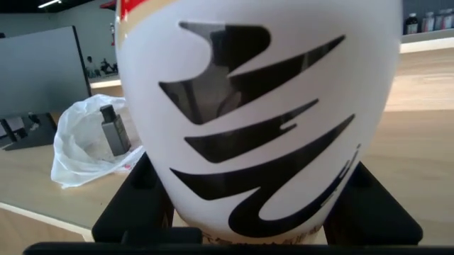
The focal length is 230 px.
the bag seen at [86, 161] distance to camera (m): 0.61
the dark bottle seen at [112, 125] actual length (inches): 5
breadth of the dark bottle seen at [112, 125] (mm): 53
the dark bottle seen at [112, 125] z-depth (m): 0.62
